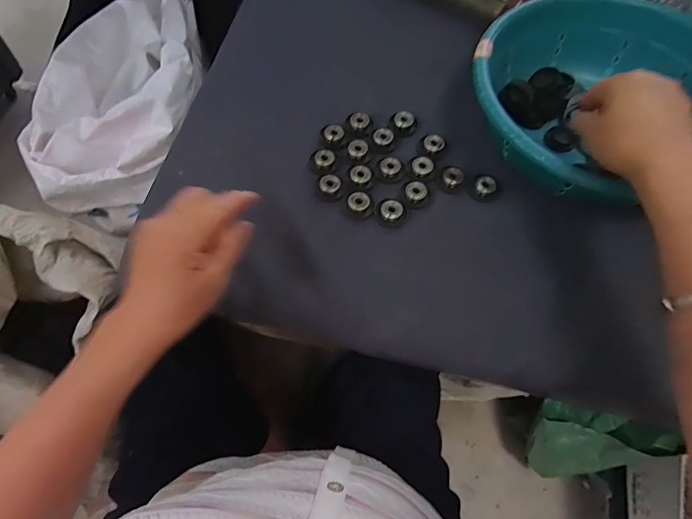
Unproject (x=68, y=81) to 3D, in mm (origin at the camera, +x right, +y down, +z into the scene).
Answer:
(-442, -283, 663)

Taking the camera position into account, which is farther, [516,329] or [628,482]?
[628,482]

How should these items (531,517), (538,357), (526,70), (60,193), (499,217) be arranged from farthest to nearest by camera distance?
(531,517)
(60,193)
(526,70)
(499,217)
(538,357)

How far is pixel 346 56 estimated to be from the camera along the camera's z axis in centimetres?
71.3

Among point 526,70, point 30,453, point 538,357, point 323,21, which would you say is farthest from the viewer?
point 323,21

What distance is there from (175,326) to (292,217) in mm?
173

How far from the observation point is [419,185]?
45.0cm

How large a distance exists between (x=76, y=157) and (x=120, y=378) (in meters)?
0.472

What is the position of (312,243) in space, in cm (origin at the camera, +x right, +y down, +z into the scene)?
(-3.4, -1.6, 42.9)

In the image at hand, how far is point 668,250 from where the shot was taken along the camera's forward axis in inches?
11.55

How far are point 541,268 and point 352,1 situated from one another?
0.518m

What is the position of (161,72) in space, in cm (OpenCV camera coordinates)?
(-26.9, -27.1, 61.2)

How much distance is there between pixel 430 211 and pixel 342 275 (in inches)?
4.42

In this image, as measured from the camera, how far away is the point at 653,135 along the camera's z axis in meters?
0.313

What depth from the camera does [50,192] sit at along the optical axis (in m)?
0.612

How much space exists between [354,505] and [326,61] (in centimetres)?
64.5

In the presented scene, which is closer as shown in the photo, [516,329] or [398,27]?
[516,329]

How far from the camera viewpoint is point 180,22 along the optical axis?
2.330ft

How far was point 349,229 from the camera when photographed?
1.448ft

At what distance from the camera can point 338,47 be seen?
703 mm

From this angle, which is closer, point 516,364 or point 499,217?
point 516,364

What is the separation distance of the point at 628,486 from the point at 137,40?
1.093 m

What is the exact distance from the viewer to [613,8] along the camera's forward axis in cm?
48.6
